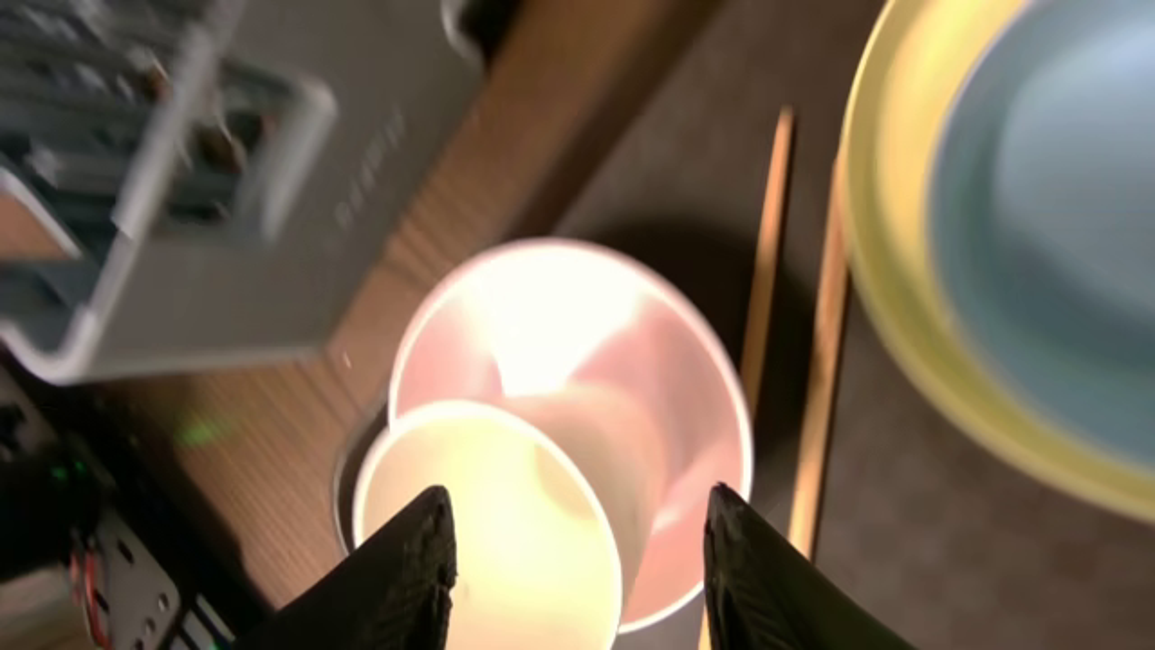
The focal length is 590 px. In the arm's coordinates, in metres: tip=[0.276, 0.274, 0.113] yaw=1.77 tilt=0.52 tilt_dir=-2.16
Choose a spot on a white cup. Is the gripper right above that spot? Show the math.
White cup: pixel (596, 461)
Spot straight below the gripper: (701, 401)
Error right in the picture ≈ -0.011 m
Error up in the picture ≈ -0.001 m
Picture right, in the arm's axes = (cos(yaw), sin(yaw)) = (cos(1.77), sin(1.77)) = (-0.198, 0.980)
Picture up, in the arm's axes = (-sin(yaw), cos(yaw)) = (-0.980, -0.198)
Move = error right × picture right + error up × picture up = -0.011 × (-0.198, 0.980) + (-0.001) × (-0.980, -0.198) = (0.003, -0.011) m
Target = tip + move = (0.276, 0.274) + (0.003, -0.011) = (0.279, 0.263) m
Distance to move = √(0.003² + (-0.011)²) = 0.011 m
Lined up (within 0.02 m)? 0.011 < 0.02, so yes
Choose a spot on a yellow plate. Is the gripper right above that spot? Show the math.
Yellow plate: pixel (932, 37)
Spot straight below the gripper: (701, 401)
Error right in the picture ≈ 0.064 m
Error up in the picture ≈ 0.111 m
Picture right, in the arm's axes = (cos(yaw), sin(yaw)) = (cos(1.77), sin(1.77)) = (-0.198, 0.980)
Picture up, in the arm's axes = (-sin(yaw), cos(yaw)) = (-0.980, -0.198)
Move = error right × picture right + error up × picture up = 0.064 × (-0.198, 0.980) + 0.111 × (-0.980, -0.198) = (-0.121, 0.041) m
Target = tip + move = (0.276, 0.274) + (-0.121, 0.041) = (0.155, 0.315) m
Distance to move = √((-0.121)² + 0.041²) = 0.128 m
Lined up (within 0.02 m)? 0.128 ≥ 0.02, so no
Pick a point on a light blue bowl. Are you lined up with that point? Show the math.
Light blue bowl: pixel (1044, 165)
Spot straight below the gripper: (701, 401)
Error right in the picture ≈ 0.095 m
Error up in the picture ≈ 0.076 m
Picture right, in the arm's axes = (cos(yaw), sin(yaw)) = (cos(1.77), sin(1.77)) = (-0.198, 0.980)
Picture up, in the arm's axes = (-sin(yaw), cos(yaw)) = (-0.980, -0.198)
Move = error right × picture right + error up × picture up = 0.095 × (-0.198, 0.980) + 0.076 × (-0.980, -0.198) = (-0.093, 0.078) m
Target = tip + move = (0.276, 0.274) + (-0.093, 0.078) = (0.183, 0.352) m
Distance to move = √((-0.093)² + 0.078²) = 0.121 m
Lined up (within 0.02 m)? 0.121 ≥ 0.02, so no
